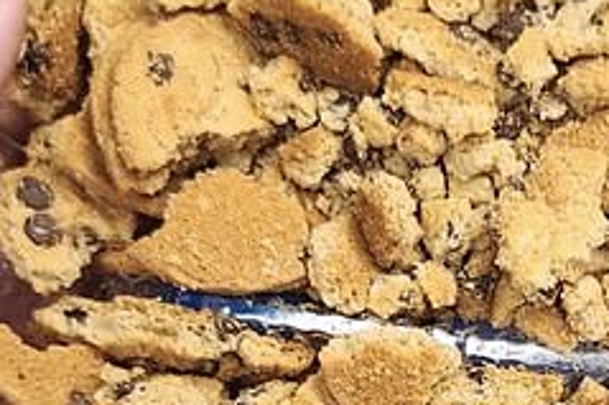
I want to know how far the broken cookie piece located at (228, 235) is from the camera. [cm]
Its depth is about 49.3 cm.
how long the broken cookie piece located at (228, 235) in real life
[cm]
It's about 3.8 cm long.
